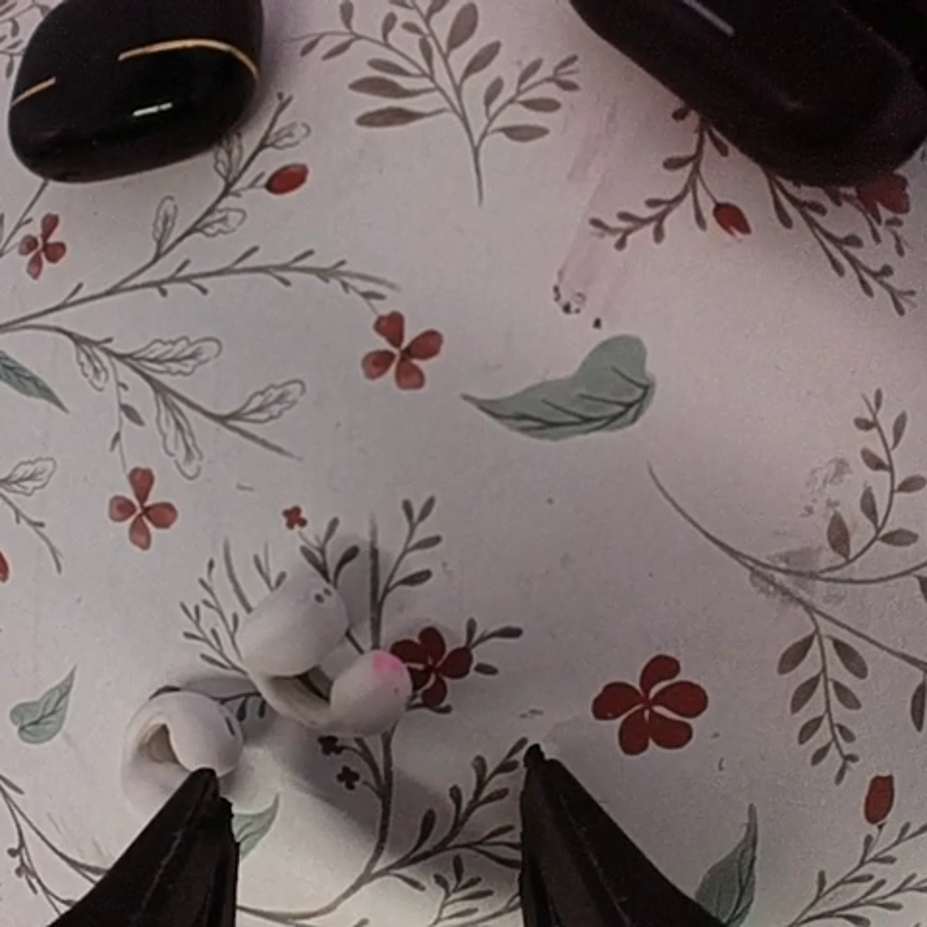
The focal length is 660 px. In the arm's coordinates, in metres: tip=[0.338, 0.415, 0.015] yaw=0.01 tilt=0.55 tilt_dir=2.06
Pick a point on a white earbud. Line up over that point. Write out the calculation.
White earbud: pixel (182, 732)
Where the gripper would land: (389, 776)
Error right in the picture: about -0.033 m
Error up in the picture: about 0.007 m
Picture right, in the arm's axes = (cos(yaw), sin(yaw)) = (cos(0.01), sin(0.01)) = (1.000, 0.010)
Picture up, in the arm's axes = (-sin(yaw), cos(yaw)) = (-0.010, 1.000)
Move = error right * picture right + error up * picture up = -0.033 * (1.000, 0.010) + 0.007 * (-0.010, 1.000) = (-0.033, 0.007) m
Target = tip + move = (0.338, 0.415) + (-0.033, 0.007) = (0.305, 0.422) m
Distance to move = sqrt((-0.033)^2 + 0.007^2) = 0.034 m
Lined up to begin with (within 0.02 m)? 0.034 >= 0.02, so no
